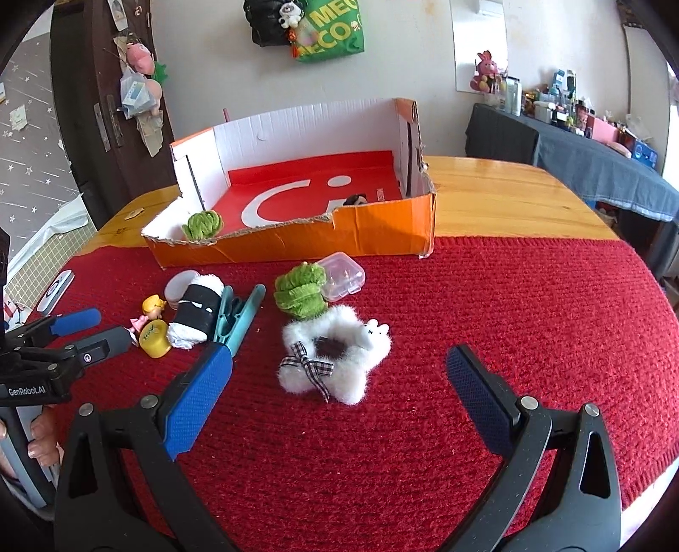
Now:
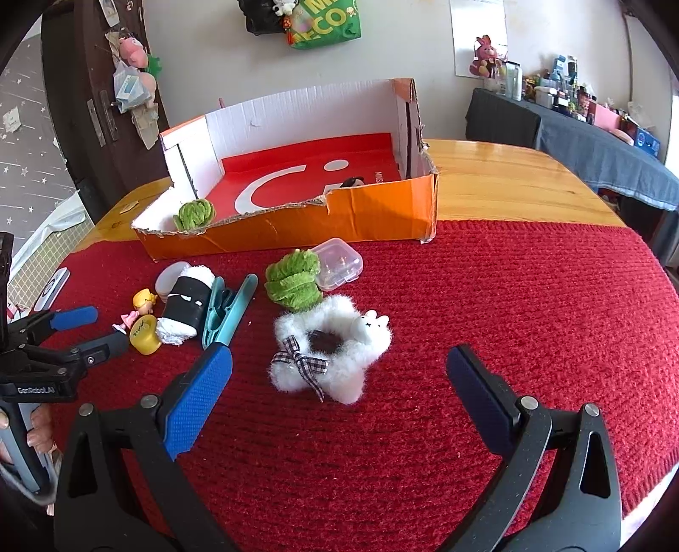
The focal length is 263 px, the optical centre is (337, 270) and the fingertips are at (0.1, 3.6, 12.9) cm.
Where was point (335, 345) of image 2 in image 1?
[340, 350]
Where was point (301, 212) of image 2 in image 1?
[308, 228]
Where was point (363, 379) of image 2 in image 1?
[364, 382]
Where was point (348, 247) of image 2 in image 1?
[351, 261]
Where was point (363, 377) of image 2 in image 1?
[365, 380]
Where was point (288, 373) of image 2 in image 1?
[296, 375]
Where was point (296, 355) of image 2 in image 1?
[303, 359]
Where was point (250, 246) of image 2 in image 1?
[257, 257]
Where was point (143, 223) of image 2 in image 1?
[152, 231]
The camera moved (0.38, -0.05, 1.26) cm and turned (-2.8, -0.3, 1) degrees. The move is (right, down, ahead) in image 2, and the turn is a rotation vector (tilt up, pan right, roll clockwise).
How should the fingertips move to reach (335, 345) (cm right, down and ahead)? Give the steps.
Match in image 1: (340, 350)
Lens distortion: small
Corrected for the turn = (340, 350) rotated by (2.8, 0.3, -1) degrees = (343, 336)
Parallax in y = 336 - 345 = -9 px, too small to triangulate
Depth by eye: about 12.8 cm
Right of the camera = (x - centre x) * depth / focal length = (335 - 337) * 12.8 / 263 = -0.1 cm
Down from the camera = (y - centre y) * depth / focal length = (345 - 270) * 12.8 / 263 = 3.7 cm
From the fingertips = (right, down, depth) - fingertips = (-0.1, 3.7, 12.8) - (0.1, 3.6, 12.9) = (-0.2, 0.1, -0.1) cm
Is that point where the fingertips would close? yes
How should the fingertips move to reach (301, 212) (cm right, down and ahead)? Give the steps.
Match in image 1: (308, 228)
Lens distortion: small
Corrected for the turn = (308, 228) rotated by (2.8, 0.3, -1) degrees = (308, 215)
Parallax in x = 308 - 301 = 7 px, too small to triangulate
Depth by eye: about 16.3 cm
Right of the camera = (x - centre x) * depth / focal length = (301 - 337) * 16.3 / 263 = -2.2 cm
Down from the camera = (y - centre y) * depth / focal length = (212 - 270) * 16.3 / 263 = -3.6 cm
From the fingertips = (right, down, depth) - fingertips = (-2.2, -3.6, 16.3) - (0.1, 3.6, 12.9) = (-2.3, -7.2, 3.4) cm
Is that point where the fingertips would close? no
